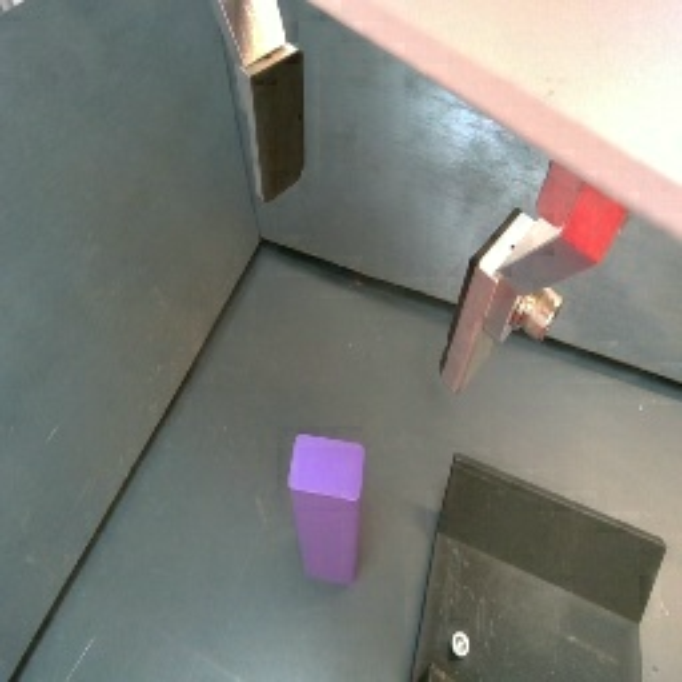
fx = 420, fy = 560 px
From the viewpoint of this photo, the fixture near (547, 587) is 25cm away.
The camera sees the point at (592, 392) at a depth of 32cm.
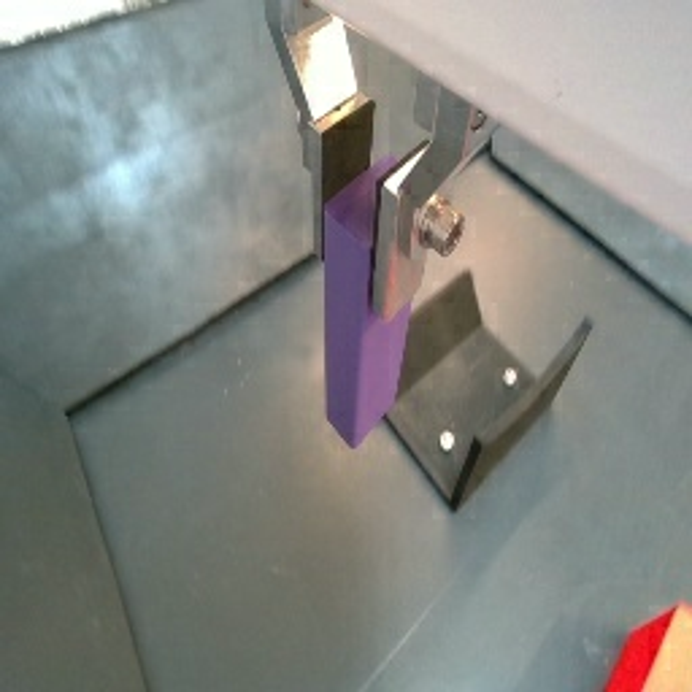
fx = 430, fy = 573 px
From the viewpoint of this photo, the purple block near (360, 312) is 15cm away.
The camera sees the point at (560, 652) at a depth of 26cm.
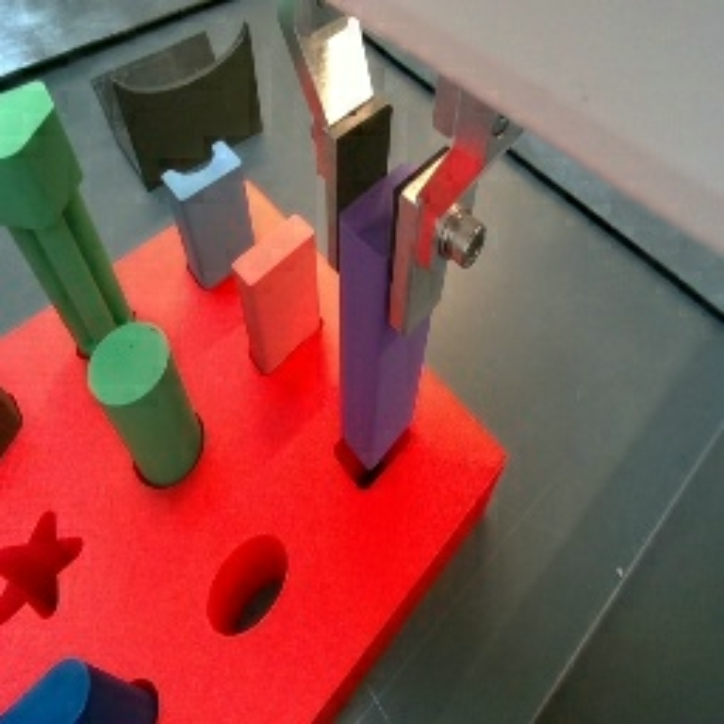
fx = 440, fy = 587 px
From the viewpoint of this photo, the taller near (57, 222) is 19cm away.
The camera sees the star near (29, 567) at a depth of 19cm.
